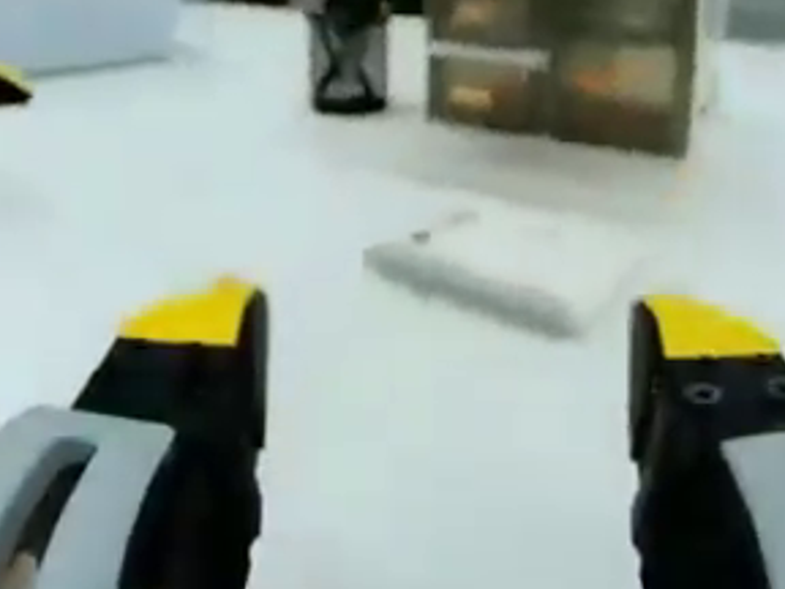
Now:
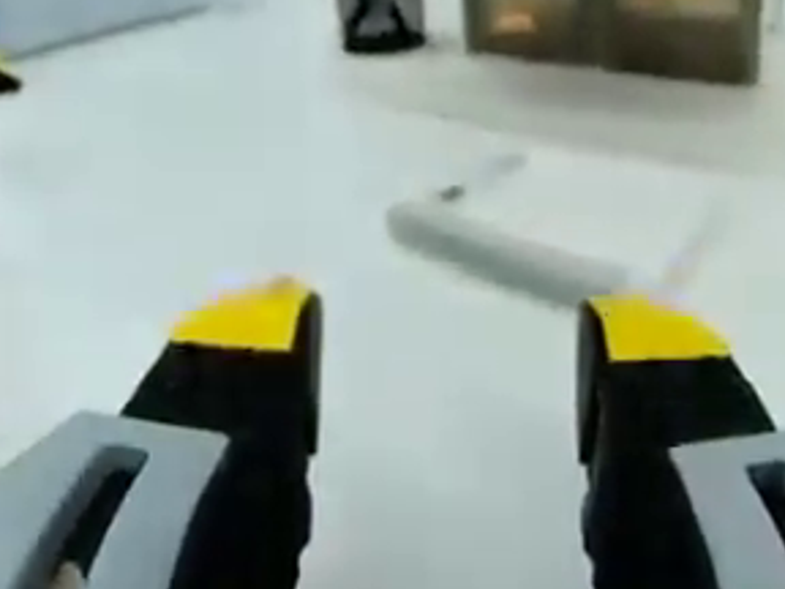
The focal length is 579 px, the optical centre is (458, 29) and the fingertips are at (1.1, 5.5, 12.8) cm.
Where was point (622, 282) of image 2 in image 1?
[564, 314]
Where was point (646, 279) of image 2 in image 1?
[584, 313]
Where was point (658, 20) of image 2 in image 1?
[601, 99]
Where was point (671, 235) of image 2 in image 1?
[608, 281]
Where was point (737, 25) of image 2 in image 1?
[671, 106]
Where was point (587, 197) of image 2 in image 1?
[534, 245]
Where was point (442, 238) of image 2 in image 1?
[413, 273]
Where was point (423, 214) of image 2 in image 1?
[396, 253]
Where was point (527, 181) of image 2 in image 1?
[479, 231]
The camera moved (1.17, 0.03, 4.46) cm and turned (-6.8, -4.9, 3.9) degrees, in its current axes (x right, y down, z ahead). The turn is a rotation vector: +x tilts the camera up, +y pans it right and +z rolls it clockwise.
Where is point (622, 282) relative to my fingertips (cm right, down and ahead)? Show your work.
In image 1: (564, 314)
Lens distortion: too large to triangulate
Depth: about 16.9 cm
Right of the camera: about 5.3 cm
Down from the camera: about 8.2 cm
From the fingertips = (right, down, depth) - fingertips = (5.3, 8.2, 16.9) - (1.1, 5.5, 12.8) = (4.2, 2.7, 4.1) cm
Between the fingers? no
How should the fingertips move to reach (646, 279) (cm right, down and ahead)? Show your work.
In image 1: (584, 313)
Lens distortion: too large to triangulate
Depth: about 16.9 cm
Right of the camera: about 6.1 cm
Down from the camera: about 8.1 cm
From the fingertips = (right, down, depth) - fingertips = (6.1, 8.1, 16.9) - (1.1, 5.5, 12.8) = (5.0, 2.6, 4.1) cm
Between the fingers? no
